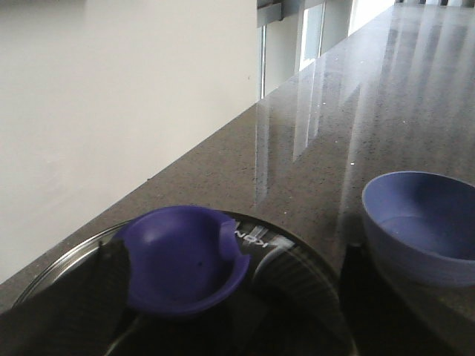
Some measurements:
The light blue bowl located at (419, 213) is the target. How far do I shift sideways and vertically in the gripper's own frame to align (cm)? Aligning the claw with the light blue bowl located at (419, 213) in gripper coordinates takes 22.3cm to the right and 14.0cm down.
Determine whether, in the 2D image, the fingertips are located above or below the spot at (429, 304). The fingertips appear above the spot at (429, 304) in the 2D image.
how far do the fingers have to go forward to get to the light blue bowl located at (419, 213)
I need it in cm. Along where the gripper points, the separation between its tips and the light blue bowl located at (419, 213) is 29.4cm.
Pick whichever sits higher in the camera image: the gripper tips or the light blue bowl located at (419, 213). The light blue bowl located at (419, 213) is higher in the camera image.
